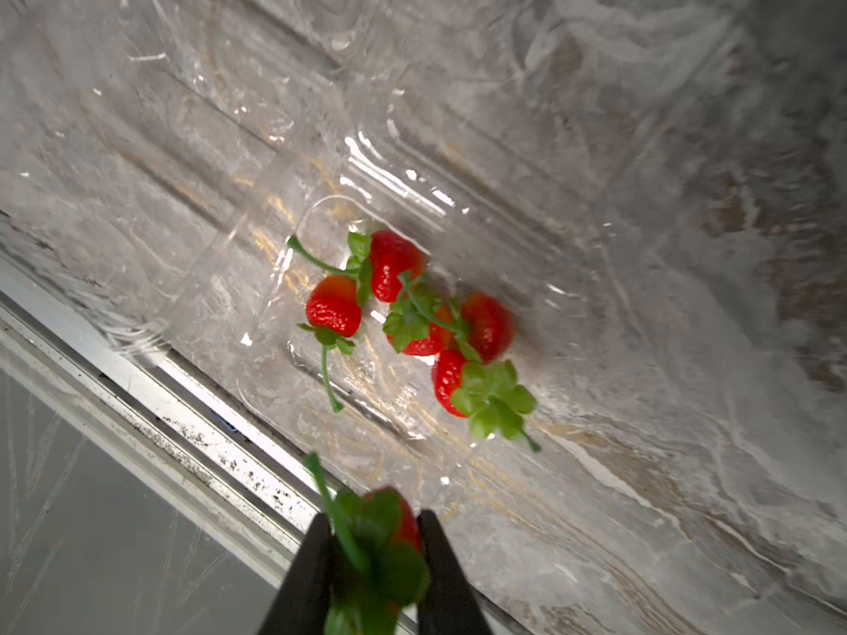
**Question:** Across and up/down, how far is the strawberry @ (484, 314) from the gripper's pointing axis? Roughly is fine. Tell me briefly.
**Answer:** Go 4 centimeters to the right and 2 centimeters up.

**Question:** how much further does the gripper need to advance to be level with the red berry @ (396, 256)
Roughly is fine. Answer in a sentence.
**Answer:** Along the gripper's pointing direction, the red berry @ (396, 256) lies ahead of the fingertips by 9 centimeters.

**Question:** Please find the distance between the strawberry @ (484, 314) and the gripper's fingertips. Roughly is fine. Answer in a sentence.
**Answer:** The distance from the fingertips to the strawberry @ (484, 314) is 9 centimeters.

